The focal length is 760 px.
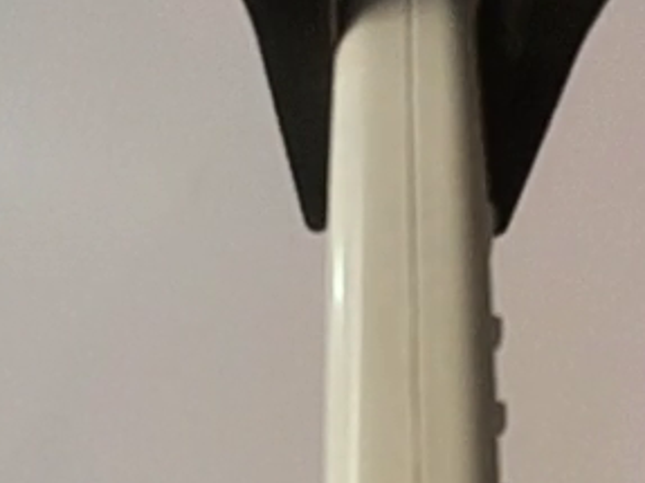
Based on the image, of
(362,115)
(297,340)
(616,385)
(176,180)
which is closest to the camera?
(362,115)

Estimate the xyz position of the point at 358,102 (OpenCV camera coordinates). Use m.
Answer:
(0.004, -0.015, 0.081)

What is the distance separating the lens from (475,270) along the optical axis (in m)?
0.071

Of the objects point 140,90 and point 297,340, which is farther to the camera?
point 140,90

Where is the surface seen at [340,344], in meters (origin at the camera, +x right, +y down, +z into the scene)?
(0.002, 0.010, 0.070)

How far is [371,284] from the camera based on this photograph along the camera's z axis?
0.071m

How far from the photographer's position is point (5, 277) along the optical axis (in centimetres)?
70.7

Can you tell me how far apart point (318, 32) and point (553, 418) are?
55.9cm

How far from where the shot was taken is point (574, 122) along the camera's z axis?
61.3cm

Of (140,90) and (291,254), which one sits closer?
(291,254)

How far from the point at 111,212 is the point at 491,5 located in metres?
0.642

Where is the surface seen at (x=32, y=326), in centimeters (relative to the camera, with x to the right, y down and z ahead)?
(-28.1, 7.5, 69.4)

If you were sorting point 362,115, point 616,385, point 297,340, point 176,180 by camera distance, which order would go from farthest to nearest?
point 176,180 → point 297,340 → point 616,385 → point 362,115

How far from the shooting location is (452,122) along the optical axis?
0.257 ft

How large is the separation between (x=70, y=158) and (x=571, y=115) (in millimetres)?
462

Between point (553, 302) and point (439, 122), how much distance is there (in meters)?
0.552

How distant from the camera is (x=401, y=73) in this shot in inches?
3.19

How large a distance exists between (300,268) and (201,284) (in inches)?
3.58

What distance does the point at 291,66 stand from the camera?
0.291 ft

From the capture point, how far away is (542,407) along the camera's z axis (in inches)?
23.12

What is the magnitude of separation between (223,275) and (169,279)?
0.169 ft

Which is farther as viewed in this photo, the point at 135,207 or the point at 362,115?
the point at 135,207

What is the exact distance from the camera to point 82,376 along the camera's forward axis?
2.223 feet
